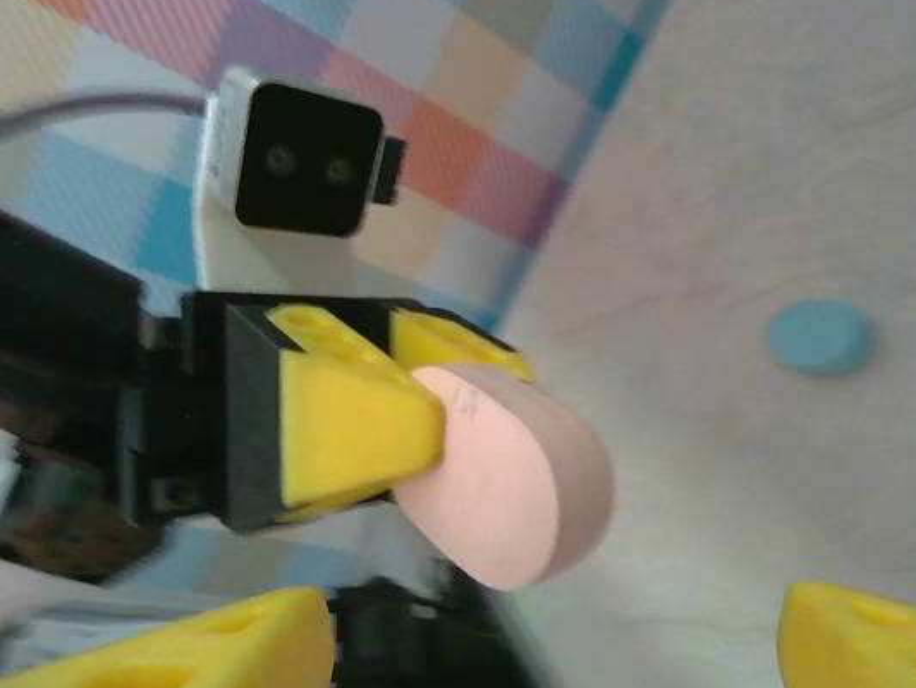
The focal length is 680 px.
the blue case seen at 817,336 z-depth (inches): 15.2
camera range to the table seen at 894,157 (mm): 409
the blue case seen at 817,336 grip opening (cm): 6.1
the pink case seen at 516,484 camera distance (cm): 13.4
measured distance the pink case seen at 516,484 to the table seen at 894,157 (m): 0.384
